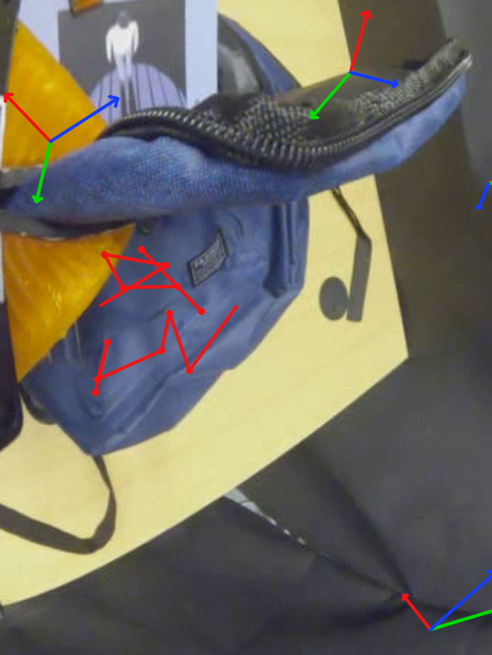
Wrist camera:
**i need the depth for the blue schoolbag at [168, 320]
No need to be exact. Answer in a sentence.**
In this image, the depth of the blue schoolbag at [168, 320] is roughly 399 mm.

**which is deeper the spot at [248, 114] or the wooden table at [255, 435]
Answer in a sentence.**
Measured from the camera, the farther of the spot at [248, 114] and the wooden table at [255, 435] is the wooden table at [255, 435].

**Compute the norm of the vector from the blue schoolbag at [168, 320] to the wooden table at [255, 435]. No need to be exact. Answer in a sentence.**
A straight line from the blue schoolbag at [168, 320] to the wooden table at [255, 435] would be 209 mm long.

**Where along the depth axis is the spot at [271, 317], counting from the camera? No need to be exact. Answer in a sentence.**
Along the camera's viewing axis, the spot at [271, 317] is 483 mm out.

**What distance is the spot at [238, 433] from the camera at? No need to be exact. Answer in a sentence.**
From the viewpoint of this photo, the spot at [238, 433] is 521 mm away.

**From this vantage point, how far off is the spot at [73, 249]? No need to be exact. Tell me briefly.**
The spot at [73, 249] is at a depth of 111 mm.

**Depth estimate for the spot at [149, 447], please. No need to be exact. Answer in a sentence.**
The camera sees the spot at [149, 447] at a depth of 446 mm.

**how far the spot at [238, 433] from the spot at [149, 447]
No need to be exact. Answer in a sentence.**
The distance from the spot at [238, 433] to the spot at [149, 447] is 120 mm.

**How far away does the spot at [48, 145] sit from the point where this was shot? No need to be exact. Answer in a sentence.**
The range from the camera to the spot at [48, 145] is 95 mm.

